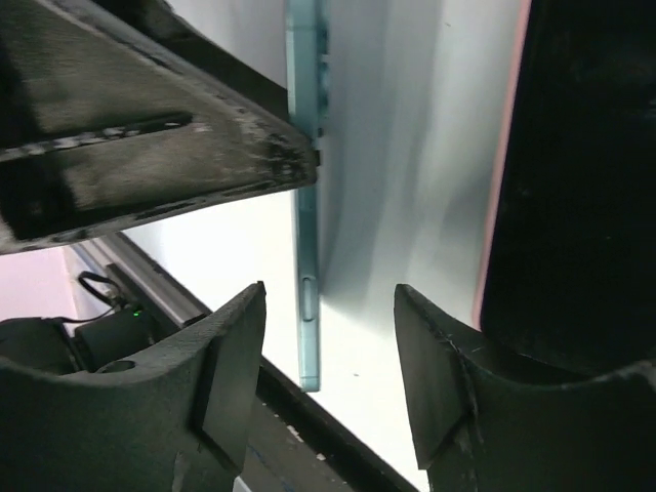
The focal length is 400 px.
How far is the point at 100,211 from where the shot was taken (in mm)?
107

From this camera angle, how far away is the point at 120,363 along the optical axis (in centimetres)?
8.1

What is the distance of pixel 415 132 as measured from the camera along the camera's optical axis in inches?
5.98

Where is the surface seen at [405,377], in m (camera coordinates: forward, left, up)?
(0.133, -0.024, -0.043)

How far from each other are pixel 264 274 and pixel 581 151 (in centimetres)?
18.6

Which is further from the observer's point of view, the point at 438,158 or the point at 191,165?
the point at 438,158

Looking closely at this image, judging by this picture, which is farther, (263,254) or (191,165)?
(263,254)

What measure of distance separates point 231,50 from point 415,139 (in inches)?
4.93

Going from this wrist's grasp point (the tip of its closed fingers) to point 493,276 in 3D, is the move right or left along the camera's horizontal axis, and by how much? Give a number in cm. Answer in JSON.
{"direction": "right", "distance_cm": 5.5}

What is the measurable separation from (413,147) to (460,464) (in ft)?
0.368

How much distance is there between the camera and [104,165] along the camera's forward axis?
105 mm

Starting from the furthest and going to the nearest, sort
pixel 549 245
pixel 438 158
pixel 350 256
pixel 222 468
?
1. pixel 350 256
2. pixel 438 158
3. pixel 549 245
4. pixel 222 468

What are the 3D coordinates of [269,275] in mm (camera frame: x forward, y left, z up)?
(248, 39, -17)

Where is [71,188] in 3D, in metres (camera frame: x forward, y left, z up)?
(0.106, 0.070, 0.016)

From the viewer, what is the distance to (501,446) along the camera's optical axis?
0.198ft

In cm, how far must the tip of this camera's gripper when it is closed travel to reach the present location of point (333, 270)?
5.7

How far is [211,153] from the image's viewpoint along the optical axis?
10.6 centimetres

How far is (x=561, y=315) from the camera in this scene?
0.400 feet

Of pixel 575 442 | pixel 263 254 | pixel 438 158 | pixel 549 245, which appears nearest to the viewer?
pixel 575 442

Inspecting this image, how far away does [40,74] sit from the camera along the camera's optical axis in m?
0.095

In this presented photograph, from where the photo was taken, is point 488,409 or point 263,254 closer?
point 488,409

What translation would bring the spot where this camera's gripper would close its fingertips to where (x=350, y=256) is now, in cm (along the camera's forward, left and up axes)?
(4.5, -1.0, 1.3)

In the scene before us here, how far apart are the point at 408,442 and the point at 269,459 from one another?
6.21 inches

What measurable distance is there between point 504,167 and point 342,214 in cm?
8.3

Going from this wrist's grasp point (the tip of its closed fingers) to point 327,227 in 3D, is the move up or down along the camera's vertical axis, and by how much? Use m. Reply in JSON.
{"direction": "up", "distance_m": 0.027}

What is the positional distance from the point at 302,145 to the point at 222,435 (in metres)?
0.076

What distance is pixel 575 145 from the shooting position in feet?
0.353
